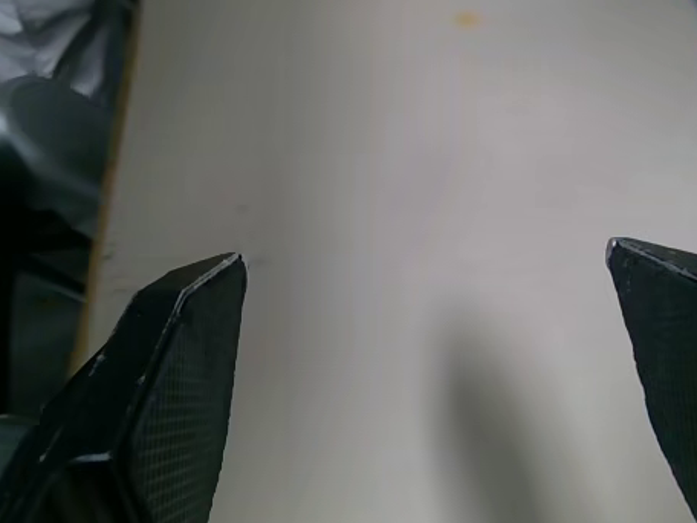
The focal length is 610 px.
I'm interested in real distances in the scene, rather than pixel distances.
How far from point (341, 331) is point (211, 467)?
93 mm

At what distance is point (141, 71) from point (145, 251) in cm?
8.5

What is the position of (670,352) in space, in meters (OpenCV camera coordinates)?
(0.044, 0.012, 0.081)

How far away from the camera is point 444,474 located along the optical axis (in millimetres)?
150

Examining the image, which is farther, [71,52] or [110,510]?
[71,52]

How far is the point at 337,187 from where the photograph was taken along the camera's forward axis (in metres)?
0.20

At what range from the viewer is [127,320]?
0.07 m

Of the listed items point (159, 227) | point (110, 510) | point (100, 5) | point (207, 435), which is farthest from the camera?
point (100, 5)

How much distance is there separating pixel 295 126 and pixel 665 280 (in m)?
0.15

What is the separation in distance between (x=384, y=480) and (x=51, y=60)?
0.91 meters

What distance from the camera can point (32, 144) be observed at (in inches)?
14.98

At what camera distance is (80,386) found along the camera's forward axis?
64 millimetres

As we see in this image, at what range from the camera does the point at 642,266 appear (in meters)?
0.09

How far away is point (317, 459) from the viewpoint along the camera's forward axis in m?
0.15

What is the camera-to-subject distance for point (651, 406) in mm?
87

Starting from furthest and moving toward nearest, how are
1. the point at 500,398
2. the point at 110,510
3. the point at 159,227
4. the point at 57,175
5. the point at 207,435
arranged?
the point at 57,175
the point at 159,227
the point at 500,398
the point at 207,435
the point at 110,510

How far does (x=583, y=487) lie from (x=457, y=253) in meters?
0.07

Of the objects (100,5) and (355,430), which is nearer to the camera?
(355,430)

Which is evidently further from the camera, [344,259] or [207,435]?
[344,259]

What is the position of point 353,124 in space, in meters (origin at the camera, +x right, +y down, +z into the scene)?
(0.002, -0.048, 0.212)

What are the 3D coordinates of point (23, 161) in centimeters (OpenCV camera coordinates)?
(-20.2, -6.3, 37.9)

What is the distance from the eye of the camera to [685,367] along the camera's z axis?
0.08 meters

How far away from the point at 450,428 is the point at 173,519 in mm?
99
